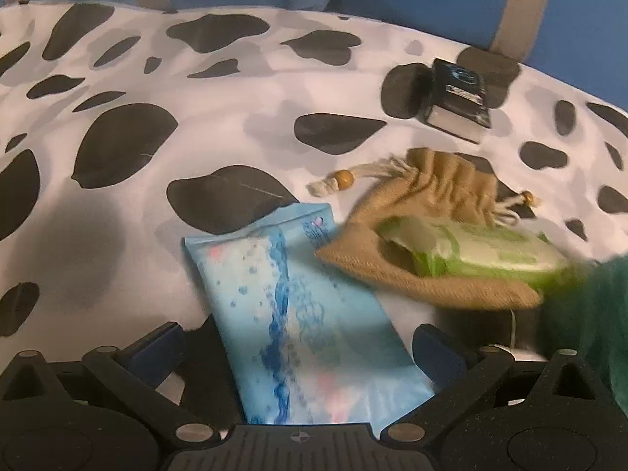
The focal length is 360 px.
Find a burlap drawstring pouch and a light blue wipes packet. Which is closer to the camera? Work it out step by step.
Burlap drawstring pouch: pixel (437, 186), depth ≈ 19.8 cm
Light blue wipes packet: pixel (302, 323), depth ≈ 14.8 cm
Depths: 14.8 < 19.8
Answer: light blue wipes packet
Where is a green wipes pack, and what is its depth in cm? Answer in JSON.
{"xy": [481, 251], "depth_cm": 14.5}
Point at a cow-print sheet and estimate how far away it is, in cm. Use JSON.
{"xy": [61, 126], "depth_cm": 21.2}
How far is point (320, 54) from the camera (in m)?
0.26
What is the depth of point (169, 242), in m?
0.17
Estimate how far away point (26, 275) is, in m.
0.15
